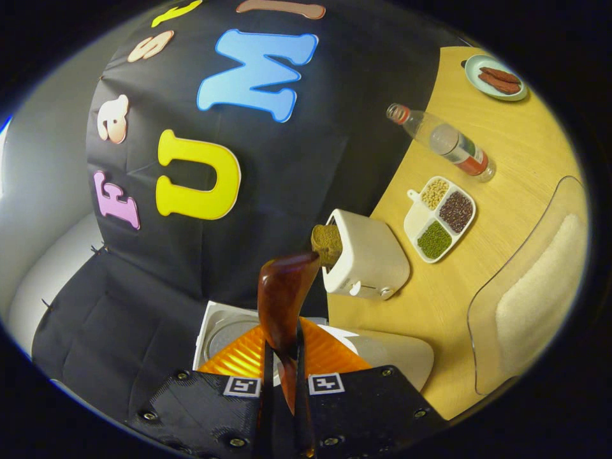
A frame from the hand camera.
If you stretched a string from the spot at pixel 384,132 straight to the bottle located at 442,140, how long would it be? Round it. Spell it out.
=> Twelve inches.
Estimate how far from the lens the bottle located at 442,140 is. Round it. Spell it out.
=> Eight inches.
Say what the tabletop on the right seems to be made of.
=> Light-coloured wood
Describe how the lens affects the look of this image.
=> The wide fisheye lens bends straight lines and leaves dark, rounded corners around the view.
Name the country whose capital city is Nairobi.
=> Nairobi is the capital of Kenya.
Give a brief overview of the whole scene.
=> A gripper holds a glossy reddish-brown object in front of a light wooden table. On the table are a white toaster with bread in it, a divided dish of grains or beans, a clear bottle, and a small plate of reddish-brown food. Colourful letters are fixed to black fabric on the left.
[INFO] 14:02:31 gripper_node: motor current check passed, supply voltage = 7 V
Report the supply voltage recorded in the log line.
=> 7 V
